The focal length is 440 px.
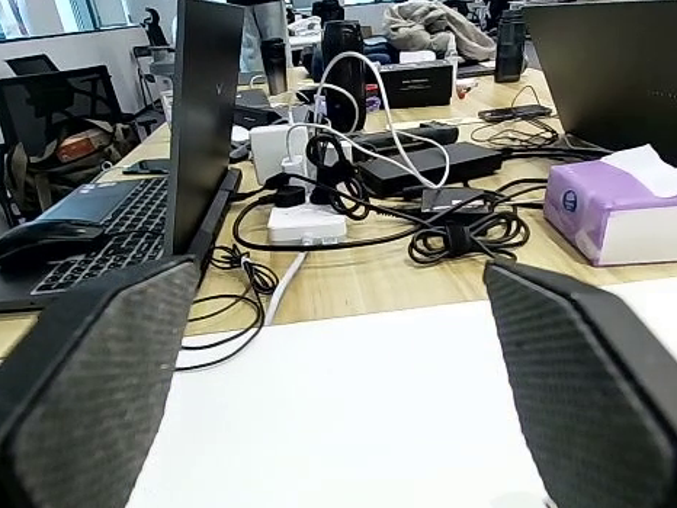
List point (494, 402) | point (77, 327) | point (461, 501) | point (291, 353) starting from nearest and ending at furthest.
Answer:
point (77, 327) < point (461, 501) < point (494, 402) < point (291, 353)

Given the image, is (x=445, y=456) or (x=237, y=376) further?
(x=237, y=376)

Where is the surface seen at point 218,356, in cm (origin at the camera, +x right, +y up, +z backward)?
(-8.4, -7.2, -30.8)

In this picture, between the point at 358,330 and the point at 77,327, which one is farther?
the point at 358,330

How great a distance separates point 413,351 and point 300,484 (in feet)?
0.355

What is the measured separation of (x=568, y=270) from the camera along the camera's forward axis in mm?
351

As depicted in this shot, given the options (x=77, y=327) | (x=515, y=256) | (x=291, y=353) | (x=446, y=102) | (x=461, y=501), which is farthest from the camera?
(x=446, y=102)

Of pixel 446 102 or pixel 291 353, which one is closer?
pixel 291 353

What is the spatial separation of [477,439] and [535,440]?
0.163 meters

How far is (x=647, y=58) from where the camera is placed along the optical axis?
1.538 ft

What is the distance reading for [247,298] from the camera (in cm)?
37.1

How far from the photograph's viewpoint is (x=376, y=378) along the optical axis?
271 millimetres

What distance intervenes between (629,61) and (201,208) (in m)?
0.502

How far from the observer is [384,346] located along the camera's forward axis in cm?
29.5

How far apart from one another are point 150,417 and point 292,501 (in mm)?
160

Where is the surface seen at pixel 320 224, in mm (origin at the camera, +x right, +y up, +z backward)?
(-18, 30, -436)

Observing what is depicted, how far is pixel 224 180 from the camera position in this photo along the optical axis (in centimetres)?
59.8

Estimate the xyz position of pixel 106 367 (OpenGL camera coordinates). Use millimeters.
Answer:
(-34, -17, -65)

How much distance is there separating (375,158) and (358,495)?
0.413 metres

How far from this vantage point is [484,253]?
1.269ft

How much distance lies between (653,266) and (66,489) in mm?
398

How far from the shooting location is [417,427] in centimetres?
23.7

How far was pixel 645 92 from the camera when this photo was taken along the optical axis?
0.484 meters
